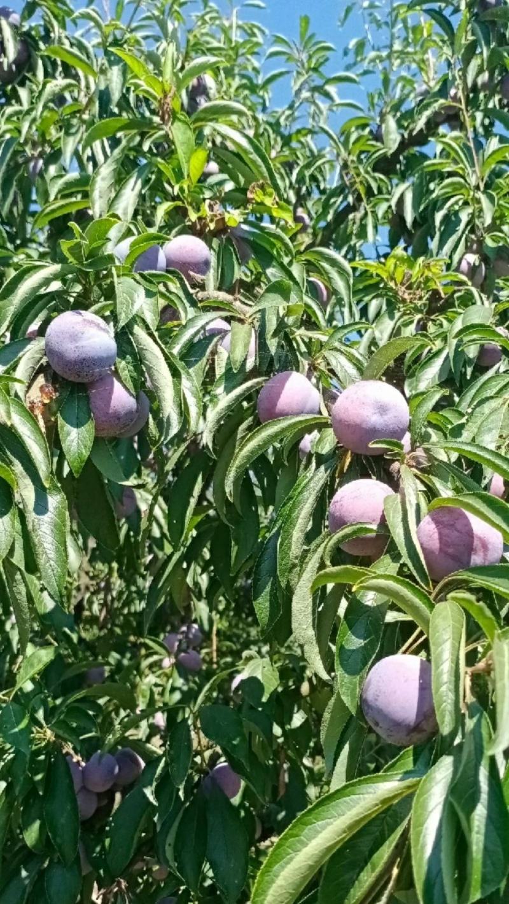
[INFO] object length the green leaf located at [448, 666] (centimetres): 7.7
[INFO] the green leaf located at [448, 666] or the narrow lanceolate leaf located at [306, 609] in front: green leaf
[INFO] 3D dist the narrow lanceolate leaf located at [306, 609] to the green leaf located at [448, 666] (centimetres): 18.9
